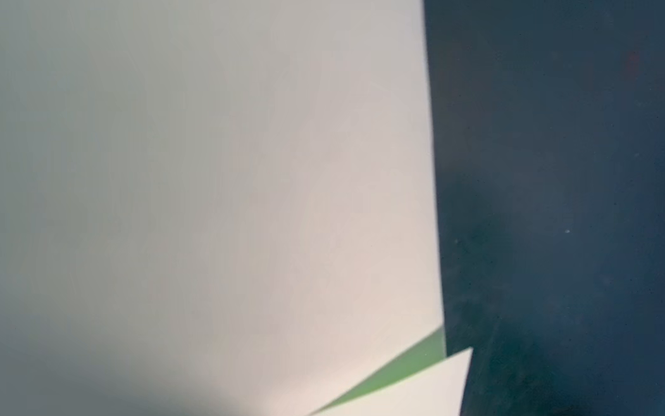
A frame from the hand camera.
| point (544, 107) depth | 4.2 in |
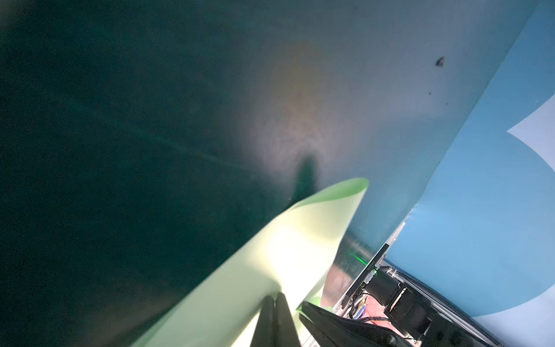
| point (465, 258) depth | 22.4 in |
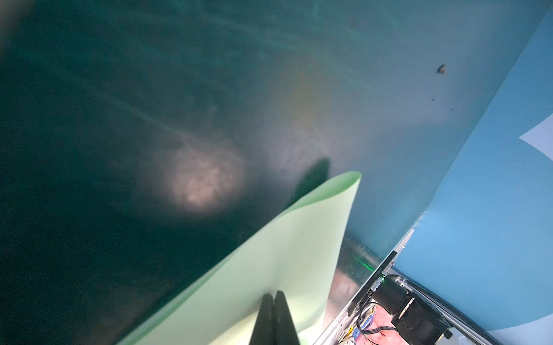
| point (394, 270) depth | 30.4 in |
